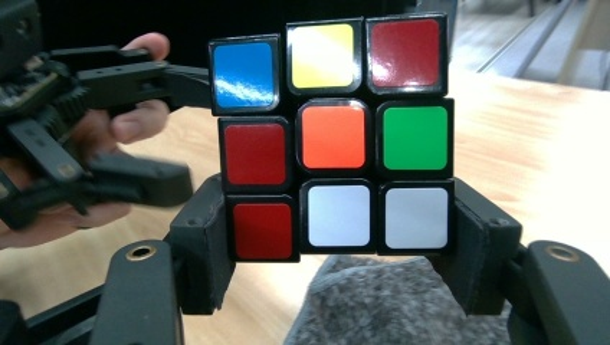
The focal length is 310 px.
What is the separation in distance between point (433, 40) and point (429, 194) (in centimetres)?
3.7

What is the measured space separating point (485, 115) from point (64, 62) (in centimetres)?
40.6

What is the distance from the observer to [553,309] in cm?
5.2

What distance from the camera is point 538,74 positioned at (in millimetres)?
1633

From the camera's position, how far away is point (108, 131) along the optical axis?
0.186m

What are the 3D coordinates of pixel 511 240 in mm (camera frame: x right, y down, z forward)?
(46, 15, 69)

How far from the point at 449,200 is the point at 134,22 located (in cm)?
111.4

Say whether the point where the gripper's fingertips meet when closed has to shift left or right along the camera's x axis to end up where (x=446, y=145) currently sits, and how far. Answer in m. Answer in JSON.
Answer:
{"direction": "right", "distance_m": 0.026}

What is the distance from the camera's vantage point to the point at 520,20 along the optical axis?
95.81 inches

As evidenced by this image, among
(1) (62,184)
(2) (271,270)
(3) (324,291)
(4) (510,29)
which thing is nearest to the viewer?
(1) (62,184)

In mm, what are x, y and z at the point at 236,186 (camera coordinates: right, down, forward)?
(-18, 4, 82)

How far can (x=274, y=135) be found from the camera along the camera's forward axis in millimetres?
80

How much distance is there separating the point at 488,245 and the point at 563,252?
0.046ft

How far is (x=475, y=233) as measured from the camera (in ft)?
0.236

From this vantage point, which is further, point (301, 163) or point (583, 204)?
point (583, 204)

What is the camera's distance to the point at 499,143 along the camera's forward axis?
1.079 ft

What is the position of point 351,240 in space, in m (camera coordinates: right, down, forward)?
(0.012, 0.018, 0.081)

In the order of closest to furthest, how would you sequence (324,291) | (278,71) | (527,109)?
(278,71) → (324,291) → (527,109)

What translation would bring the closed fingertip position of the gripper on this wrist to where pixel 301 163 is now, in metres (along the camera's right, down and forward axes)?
(-0.010, -0.009, -0.032)

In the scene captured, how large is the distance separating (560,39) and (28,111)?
8.556 ft

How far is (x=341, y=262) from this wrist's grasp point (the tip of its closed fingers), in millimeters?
100

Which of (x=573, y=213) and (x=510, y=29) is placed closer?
(x=573, y=213)

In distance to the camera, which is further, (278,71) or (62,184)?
(62,184)

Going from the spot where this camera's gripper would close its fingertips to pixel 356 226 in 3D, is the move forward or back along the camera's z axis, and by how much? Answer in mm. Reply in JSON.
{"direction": "back", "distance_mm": 33}

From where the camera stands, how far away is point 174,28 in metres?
1.025

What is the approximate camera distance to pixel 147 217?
1.035ft

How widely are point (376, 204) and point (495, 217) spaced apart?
0.089 feet
